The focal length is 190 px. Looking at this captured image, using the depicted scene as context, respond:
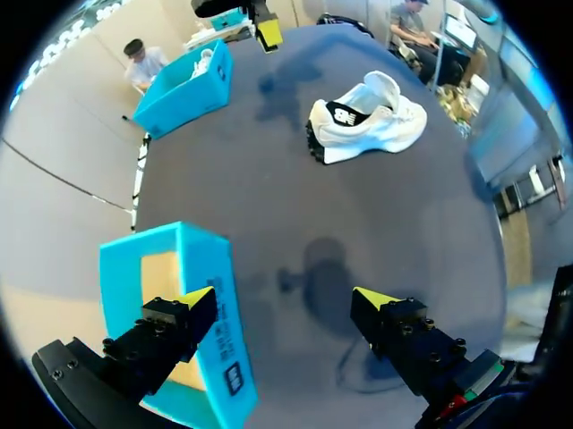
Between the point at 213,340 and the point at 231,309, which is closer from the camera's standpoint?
the point at 213,340

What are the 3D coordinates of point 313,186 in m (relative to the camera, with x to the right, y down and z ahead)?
(0.055, -0.062, 0.355)

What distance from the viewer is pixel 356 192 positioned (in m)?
0.334

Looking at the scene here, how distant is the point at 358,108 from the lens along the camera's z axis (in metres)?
0.313

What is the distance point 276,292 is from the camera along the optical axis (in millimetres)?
317

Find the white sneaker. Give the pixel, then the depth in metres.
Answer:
[368, 121], 0.269 metres

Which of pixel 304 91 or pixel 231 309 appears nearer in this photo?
pixel 231 309

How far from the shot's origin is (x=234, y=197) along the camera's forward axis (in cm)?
38.3

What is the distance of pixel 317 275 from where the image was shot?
1.022 feet

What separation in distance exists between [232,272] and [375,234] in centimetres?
27.2

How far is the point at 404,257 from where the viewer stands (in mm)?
286

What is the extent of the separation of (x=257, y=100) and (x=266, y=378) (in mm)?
676

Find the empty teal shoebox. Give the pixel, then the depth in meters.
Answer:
(210, 269), 0.272 meters

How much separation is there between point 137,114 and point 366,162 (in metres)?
0.661

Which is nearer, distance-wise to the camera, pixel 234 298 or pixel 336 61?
pixel 234 298

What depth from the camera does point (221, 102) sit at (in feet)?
1.518

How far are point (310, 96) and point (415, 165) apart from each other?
1.033ft

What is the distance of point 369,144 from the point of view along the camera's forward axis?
1.055 ft

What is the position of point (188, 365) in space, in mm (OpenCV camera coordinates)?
(-225, 343, 298)
